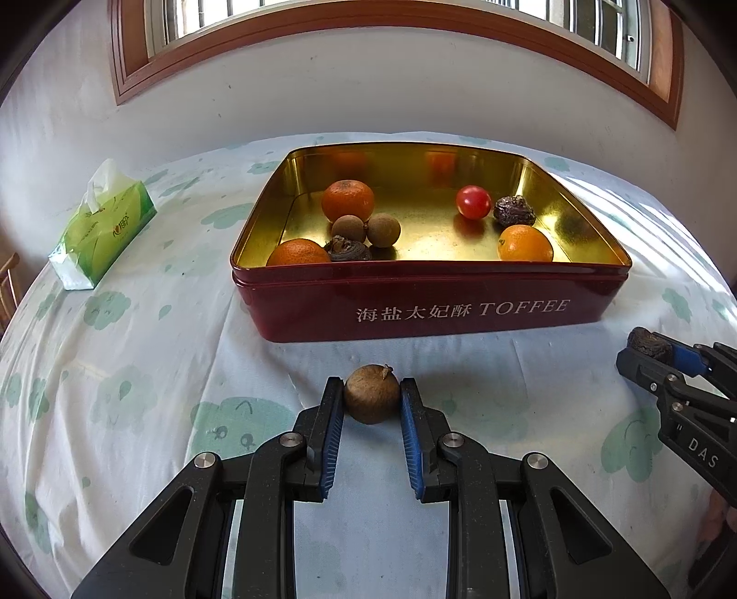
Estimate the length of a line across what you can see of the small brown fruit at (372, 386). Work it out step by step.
True span ≈ 2.5 cm
Edge pixels: (372, 364), (372, 424)
Span in pixels = 424 − 364 = 60 px
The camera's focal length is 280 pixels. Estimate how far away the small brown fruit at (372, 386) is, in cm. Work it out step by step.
Distance from the camera = focal length × true span / span in pixels = 280 × 2.5 / 60 = 11.7 cm
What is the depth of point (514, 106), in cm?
42.8
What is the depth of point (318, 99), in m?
0.460
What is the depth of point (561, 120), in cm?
42.2
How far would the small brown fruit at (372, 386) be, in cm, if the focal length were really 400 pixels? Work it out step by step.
Distance from the camera = focal length × true span / span in pixels = 400 × 2.5 / 60 = 16.7 cm
